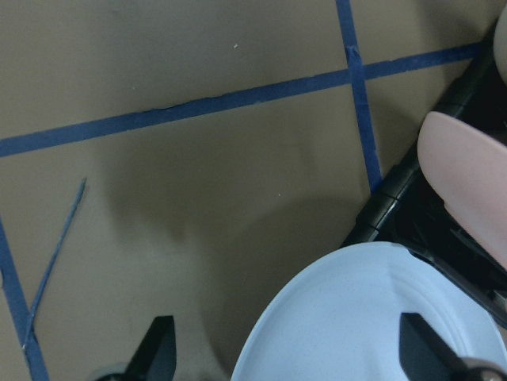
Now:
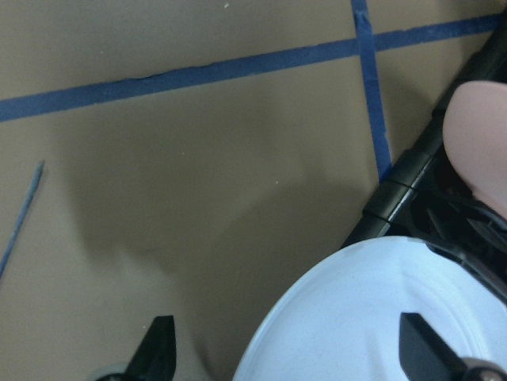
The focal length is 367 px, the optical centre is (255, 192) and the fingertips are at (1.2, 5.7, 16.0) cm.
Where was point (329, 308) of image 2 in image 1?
[324, 304]
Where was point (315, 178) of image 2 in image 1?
[314, 191]
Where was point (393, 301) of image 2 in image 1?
[382, 300]
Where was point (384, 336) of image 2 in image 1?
[376, 332]
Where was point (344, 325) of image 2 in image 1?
[339, 321]
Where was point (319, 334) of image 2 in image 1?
[316, 328]
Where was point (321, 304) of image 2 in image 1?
[317, 301]
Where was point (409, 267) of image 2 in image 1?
[395, 269]
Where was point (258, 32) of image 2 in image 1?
[263, 67]
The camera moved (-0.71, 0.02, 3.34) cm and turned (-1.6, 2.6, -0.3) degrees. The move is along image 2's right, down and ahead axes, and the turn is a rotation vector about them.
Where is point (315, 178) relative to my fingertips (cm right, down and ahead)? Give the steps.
Match in image 1: (314, 191)
Lens distortion: small
Without the rotation = (314, 191) rotated by (1.6, -2.6, 0.3) degrees = (297, 181)
Disparity in x = 297 - 315 = -18 px
Pixels from centre = 297 - 255 = 42 px
Depth = (focal length · move right - pixels from centre · move ahead) / disparity = (367 · (-0.71) - 42 · 3.34) / (-18) = (-260.57 - 140.28) / (-18) = -400.85 / (-18) = 22.3 cm
Right of the camera = (x - centre x) · depth / focal length = (315 - 255) · 22.3 / 367 = 3.6 cm
Down from the camera = (y - centre y) · depth / focal length = (178 - 192) · 22.3 / 367 = -0.9 cm
Offset = (right, down, depth) - fingertips = (3.6, -0.9, 22.3) - (1.2, 5.7, 16.0) = (2.4, -6.6, 6.3) cm
Is that point where the fingertips would close? no
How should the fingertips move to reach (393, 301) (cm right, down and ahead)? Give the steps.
Match in image 1: (382, 300)
Lens distortion: small
Without the rotation = (382, 300) rotated by (1.6, -2.6, 0.3) degrees = (362, 288)
Disparity in x = 362 - 393 = -31 px
Pixels from centre = 362 - 255 = 107 px
Depth = (focal length · move right - pixels from centre · move ahead) / disparity = (367 · (-0.71) - 107 · 3.34) / (-31) = (-260.57 - 357.38) / (-31) = -617.95 / (-31) = 19.9 cm
Right of the camera = (x - centre x) · depth / focal length = (393 - 255) · 19.9 / 367 = 7.5 cm
Down from the camera = (y - centre y) · depth / focal length = (301 - 192) · 19.9 / 367 = 5.9 cm
Offset = (right, down, depth) - fingertips = (7.5, 5.9, 19.9) - (1.2, 5.7, 16.0) = (6.3, 0.2, 3.9) cm
Is that point where the fingertips would close? no
